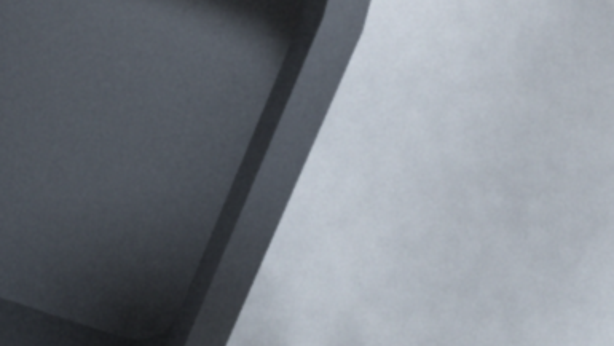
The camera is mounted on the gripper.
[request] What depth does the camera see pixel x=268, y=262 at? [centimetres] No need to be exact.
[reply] 16
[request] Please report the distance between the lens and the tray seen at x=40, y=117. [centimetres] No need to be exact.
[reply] 14
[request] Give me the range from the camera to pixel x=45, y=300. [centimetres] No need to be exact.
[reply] 15
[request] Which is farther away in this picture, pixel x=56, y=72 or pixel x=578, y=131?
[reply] pixel x=578, y=131
